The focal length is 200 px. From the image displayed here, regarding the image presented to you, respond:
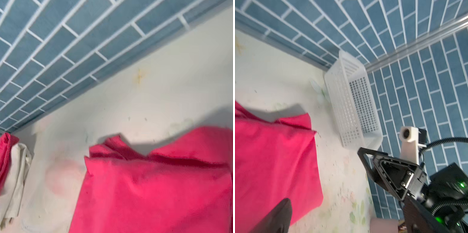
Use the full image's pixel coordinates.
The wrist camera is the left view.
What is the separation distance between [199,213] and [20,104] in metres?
0.588

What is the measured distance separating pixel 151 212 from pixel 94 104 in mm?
265

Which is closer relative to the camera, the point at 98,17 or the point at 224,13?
the point at 224,13

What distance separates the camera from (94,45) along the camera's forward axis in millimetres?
420

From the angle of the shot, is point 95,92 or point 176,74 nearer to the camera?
point 176,74

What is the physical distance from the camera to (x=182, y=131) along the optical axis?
0.283m

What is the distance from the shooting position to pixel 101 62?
46.2 centimetres

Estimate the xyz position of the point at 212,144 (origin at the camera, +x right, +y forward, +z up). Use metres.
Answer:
(0.095, 0.219, -0.028)

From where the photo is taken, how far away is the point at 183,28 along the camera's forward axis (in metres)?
0.352

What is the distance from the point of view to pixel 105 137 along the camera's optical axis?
0.376 metres

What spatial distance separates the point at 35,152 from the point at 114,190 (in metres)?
0.378

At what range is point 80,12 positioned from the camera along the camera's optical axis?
360 millimetres

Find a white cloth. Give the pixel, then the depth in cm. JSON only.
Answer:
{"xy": [15, 186], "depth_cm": 51.1}

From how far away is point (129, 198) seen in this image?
9.56 inches

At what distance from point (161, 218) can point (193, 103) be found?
14.6 cm

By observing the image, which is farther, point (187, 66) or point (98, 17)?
point (98, 17)

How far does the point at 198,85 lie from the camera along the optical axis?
0.965 ft

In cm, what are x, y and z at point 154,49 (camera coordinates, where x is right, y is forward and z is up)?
(6.4, 37.8, 10.7)
